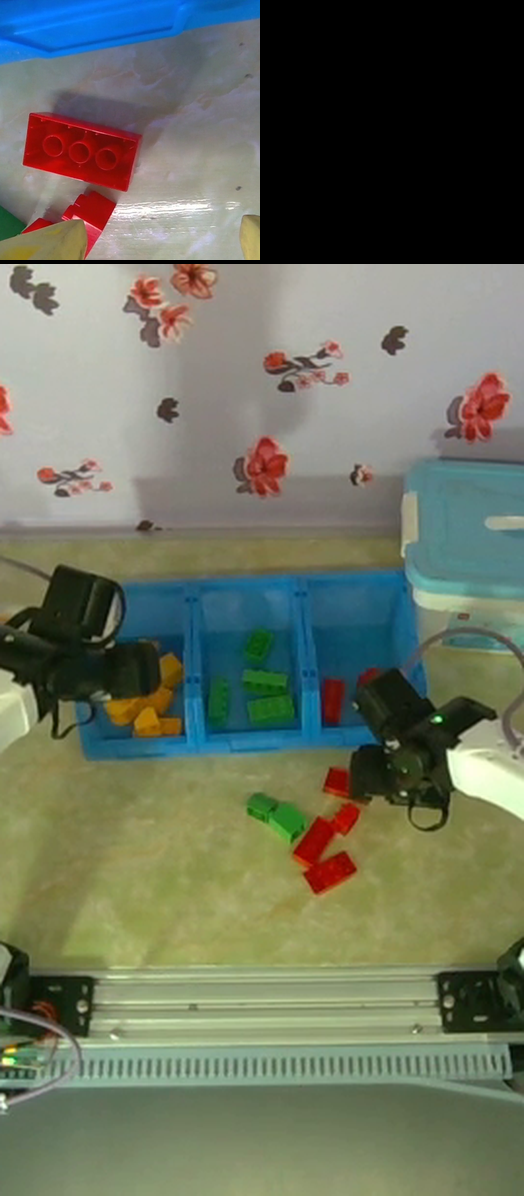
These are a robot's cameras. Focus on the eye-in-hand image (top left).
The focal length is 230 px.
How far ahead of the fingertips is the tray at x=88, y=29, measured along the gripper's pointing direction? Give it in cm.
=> 3.9 cm.
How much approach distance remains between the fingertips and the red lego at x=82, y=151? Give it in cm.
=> 4.9 cm.
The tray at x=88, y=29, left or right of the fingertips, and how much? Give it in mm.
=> Left: 32 mm.
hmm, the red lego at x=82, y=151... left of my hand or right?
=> Left.
